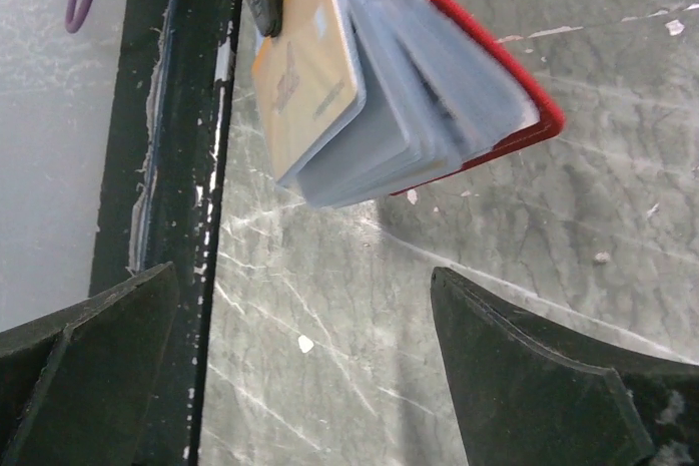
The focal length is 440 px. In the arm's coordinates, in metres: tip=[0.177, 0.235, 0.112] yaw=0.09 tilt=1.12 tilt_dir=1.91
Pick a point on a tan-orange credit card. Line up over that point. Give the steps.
Tan-orange credit card: at (305, 75)
Spot straight below the gripper: (391, 290)
Error right in the picture ≈ 0.011 m, ignoring height (the point only appears left of the landing spot because of the viewpoint)
Error up in the picture ≈ 0.064 m
Picture right, in the arm's axes = (cos(yaw), sin(yaw)) = (cos(0.09), sin(0.09)) = (0.996, 0.090)
Picture up, in the arm's axes = (-sin(yaw), cos(yaw)) = (-0.090, 0.996)
Move = error right × picture right + error up × picture up = 0.011 × (0.996, 0.090) + 0.064 × (-0.090, 0.996) = (0.005, 0.065) m
Goal = tip + move = (0.177, 0.235) + (0.005, 0.065) = (0.182, 0.300) m
Length of the move = √(0.005² + 0.065²) = 0.065 m
Lined up already (within 0.02 m)? 0.065 ≥ 0.02, so no
